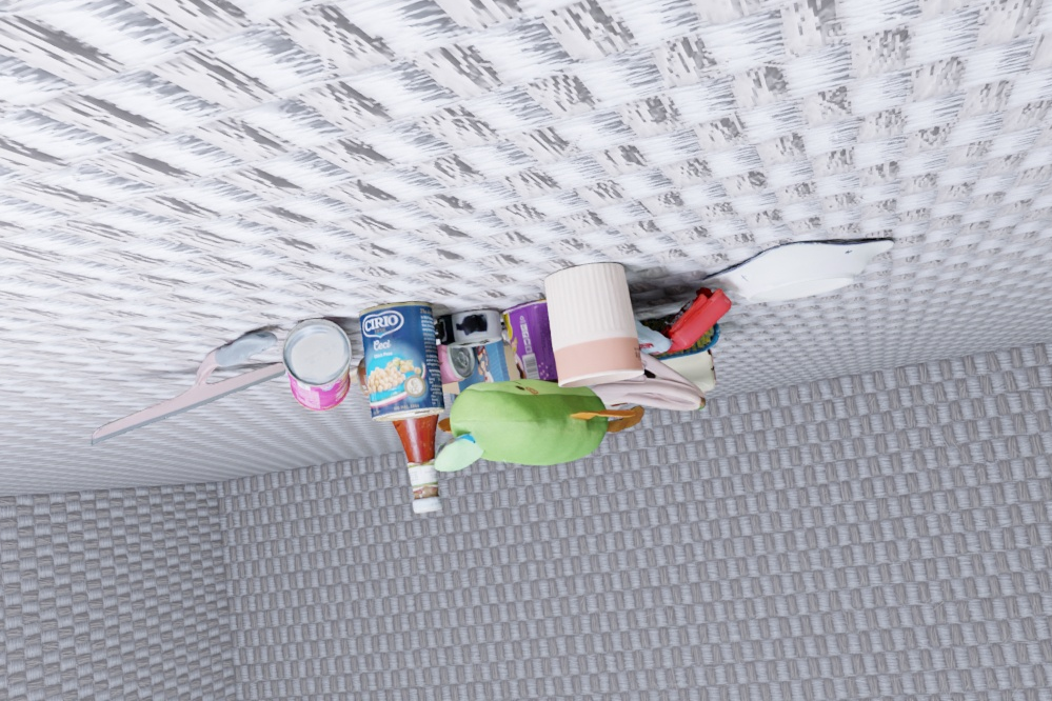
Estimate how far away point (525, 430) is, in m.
0.930
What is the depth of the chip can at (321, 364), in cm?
105.6
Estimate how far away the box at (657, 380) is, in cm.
138.0
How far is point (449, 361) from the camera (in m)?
1.177
